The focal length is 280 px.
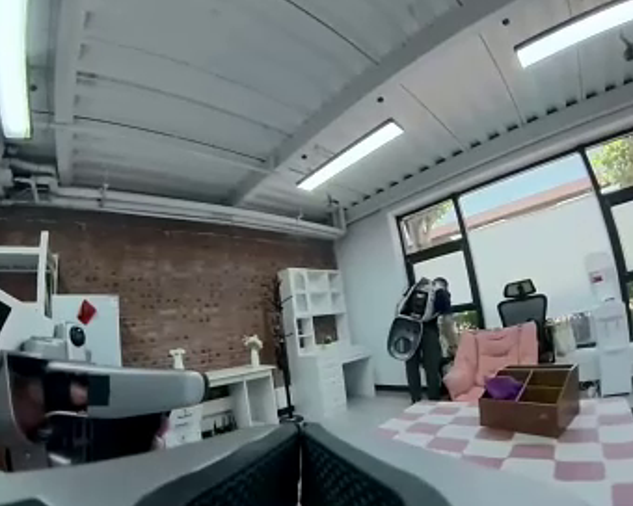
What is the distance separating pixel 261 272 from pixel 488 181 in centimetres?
328.6

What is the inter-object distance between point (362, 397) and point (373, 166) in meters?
3.151

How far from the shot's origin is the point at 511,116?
2.628 metres

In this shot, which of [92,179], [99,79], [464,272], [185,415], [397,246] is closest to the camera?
[99,79]

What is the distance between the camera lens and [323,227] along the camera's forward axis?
417.7 cm

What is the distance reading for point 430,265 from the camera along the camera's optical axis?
3.930m

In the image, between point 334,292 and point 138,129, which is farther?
point 334,292

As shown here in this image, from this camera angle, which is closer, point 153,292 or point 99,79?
point 99,79

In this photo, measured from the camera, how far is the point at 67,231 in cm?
230.1

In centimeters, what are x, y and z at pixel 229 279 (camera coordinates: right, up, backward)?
(-108.8, -32.8, -341.2)

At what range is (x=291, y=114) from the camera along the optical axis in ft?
7.963

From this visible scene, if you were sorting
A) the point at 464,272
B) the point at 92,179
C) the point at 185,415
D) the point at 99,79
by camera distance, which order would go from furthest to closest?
the point at 464,272, the point at 92,179, the point at 185,415, the point at 99,79

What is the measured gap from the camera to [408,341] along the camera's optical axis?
274.8cm

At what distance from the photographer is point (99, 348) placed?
1.766m

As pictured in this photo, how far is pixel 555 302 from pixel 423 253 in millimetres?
1865

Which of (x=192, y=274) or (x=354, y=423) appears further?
(x=192, y=274)

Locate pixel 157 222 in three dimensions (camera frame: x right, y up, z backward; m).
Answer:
(-1.838, 0.390, -3.000)

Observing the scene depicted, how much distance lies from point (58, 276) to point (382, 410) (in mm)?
3842

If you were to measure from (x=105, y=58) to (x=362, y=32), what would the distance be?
1740 mm

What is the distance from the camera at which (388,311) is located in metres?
3.991

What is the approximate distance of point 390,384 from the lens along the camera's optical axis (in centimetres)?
376.8

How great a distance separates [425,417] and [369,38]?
2.252m

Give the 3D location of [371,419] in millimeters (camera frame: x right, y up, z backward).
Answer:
(630, -1837, -2765)
